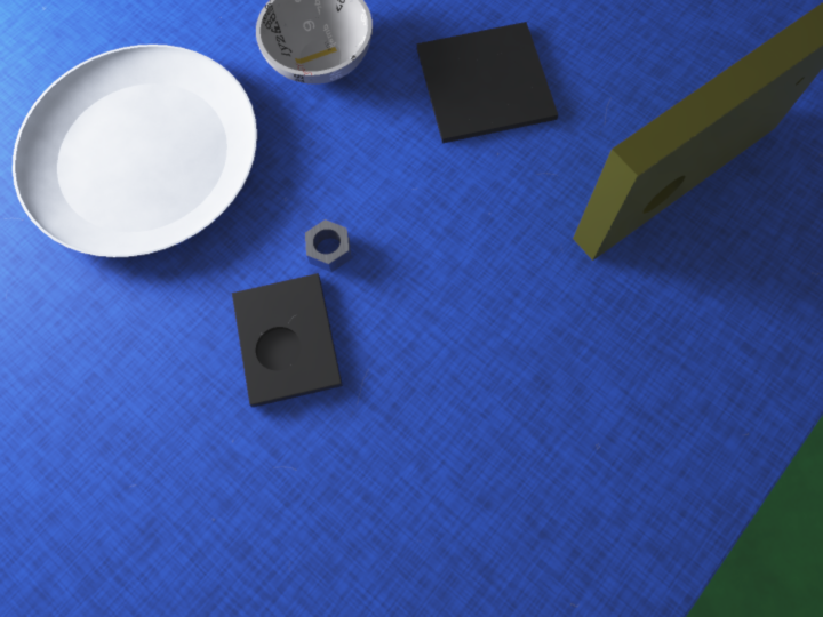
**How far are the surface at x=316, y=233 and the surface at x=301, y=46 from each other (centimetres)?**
18.7 centimetres

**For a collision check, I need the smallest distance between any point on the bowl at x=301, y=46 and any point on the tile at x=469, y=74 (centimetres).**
4.2 centimetres

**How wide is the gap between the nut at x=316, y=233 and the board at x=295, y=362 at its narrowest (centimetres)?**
0.7 centimetres

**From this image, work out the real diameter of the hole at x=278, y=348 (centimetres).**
3.3 centimetres

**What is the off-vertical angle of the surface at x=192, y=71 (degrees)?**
64 deg

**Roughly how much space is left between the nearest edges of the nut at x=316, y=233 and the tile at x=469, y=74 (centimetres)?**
11.1 centimetres

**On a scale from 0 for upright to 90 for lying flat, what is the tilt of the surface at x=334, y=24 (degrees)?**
51 deg

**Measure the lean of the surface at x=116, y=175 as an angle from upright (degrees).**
90 deg

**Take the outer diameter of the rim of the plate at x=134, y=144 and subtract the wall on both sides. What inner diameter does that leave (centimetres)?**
19.1 centimetres

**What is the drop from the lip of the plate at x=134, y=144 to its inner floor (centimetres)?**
1.5 centimetres

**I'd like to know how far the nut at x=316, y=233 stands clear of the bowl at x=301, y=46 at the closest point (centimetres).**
11.8 centimetres

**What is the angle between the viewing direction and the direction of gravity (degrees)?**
20 deg

